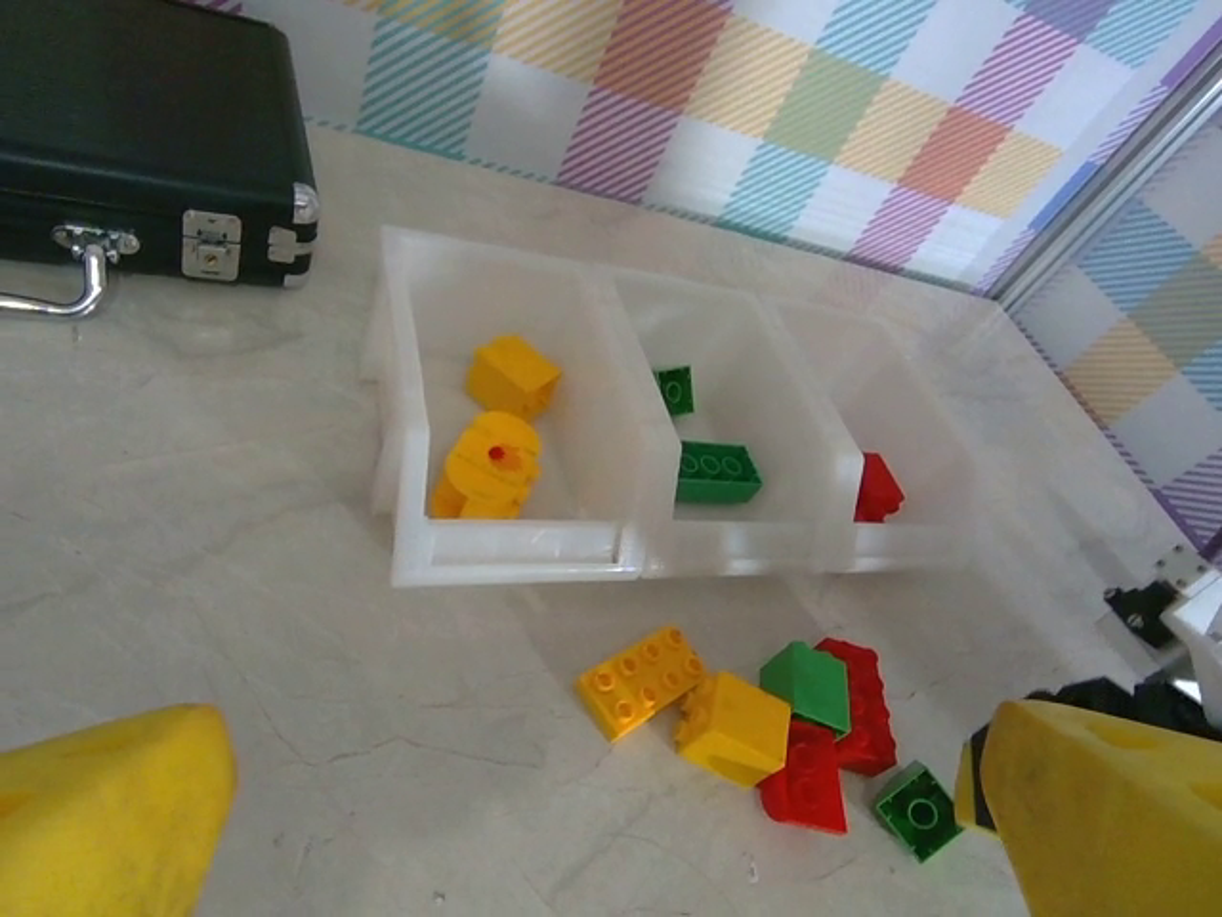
How much is the width of the small green brick at pixel (804,677)?
Probably around 1.7 inches.
Does a 2.6 inches opening suffice to grasp the yellow brick at pixel (625,688) across its width?
Yes
